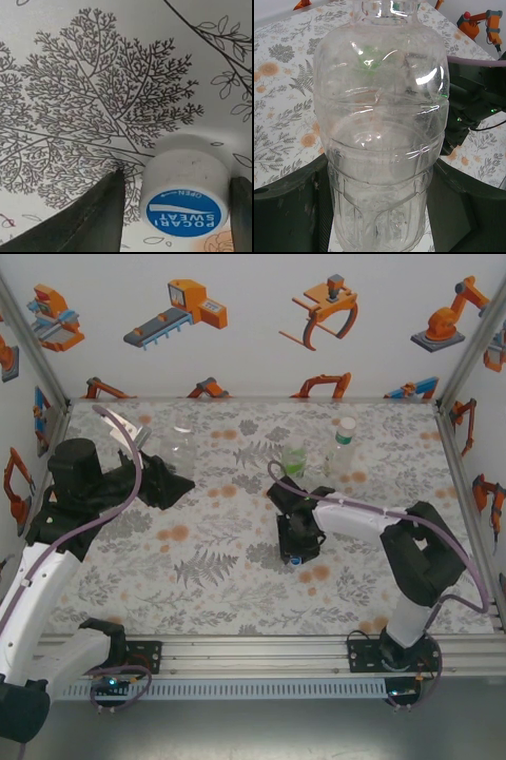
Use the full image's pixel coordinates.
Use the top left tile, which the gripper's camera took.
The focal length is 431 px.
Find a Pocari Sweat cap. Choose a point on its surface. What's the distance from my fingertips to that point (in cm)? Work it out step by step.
Where the fingertips would meet: pixel (176, 183), depth ≈ 14.9 cm
Pocari Sweat cap: pixel (183, 195), depth ≈ 13.3 cm
Forward = object depth − fingertip depth = 13.3 − 14.9 = -1.6 cm
Right of the fingertips ≈ 0.3 cm
Down from the fingertips ≈ 0.2 cm
Distance = √(forward² + right² + down²) = √((-1.6)² + 0.3² + 0.2²) = 1.6 cm
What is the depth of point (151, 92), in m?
0.126
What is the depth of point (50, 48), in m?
0.119
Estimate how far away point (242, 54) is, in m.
0.116
